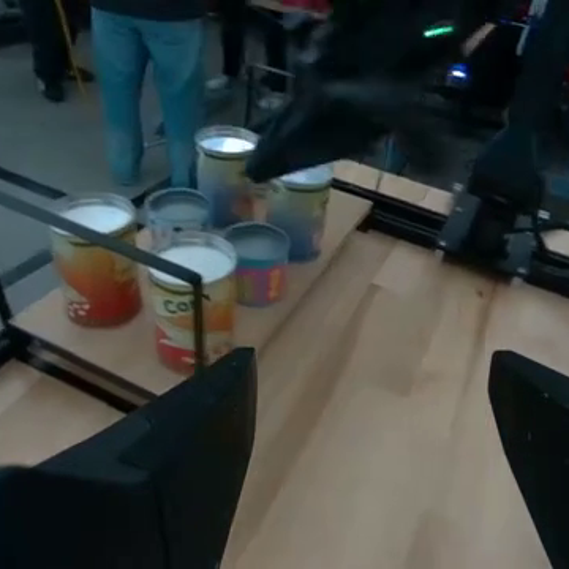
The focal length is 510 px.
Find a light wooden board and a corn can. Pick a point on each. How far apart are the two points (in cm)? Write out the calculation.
Light wooden board: at (117, 348), depth ≈ 43.9 cm
Corn can: at (296, 204), depth ≈ 51.9 cm
Gap across the image ≈ 20.1 cm
Depth gap = 51.9 - 43.9 = 8.0 cm
Total distance = √(gap across the image² + depth gap²) = √(20.1² + 8.0²) = 21.6 cm
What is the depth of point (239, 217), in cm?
59.3
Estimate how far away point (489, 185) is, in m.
0.63
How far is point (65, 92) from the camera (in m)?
3.14
